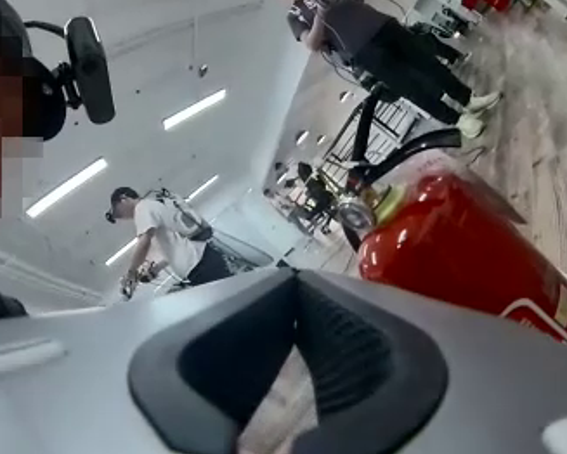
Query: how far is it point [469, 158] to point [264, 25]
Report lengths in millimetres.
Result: 4156
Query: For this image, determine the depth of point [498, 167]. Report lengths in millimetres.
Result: 777
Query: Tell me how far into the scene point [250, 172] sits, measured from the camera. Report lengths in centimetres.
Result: 650.4
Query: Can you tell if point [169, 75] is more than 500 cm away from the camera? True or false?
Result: false
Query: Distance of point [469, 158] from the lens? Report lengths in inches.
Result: 42.6
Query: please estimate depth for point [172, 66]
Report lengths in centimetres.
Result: 337.5
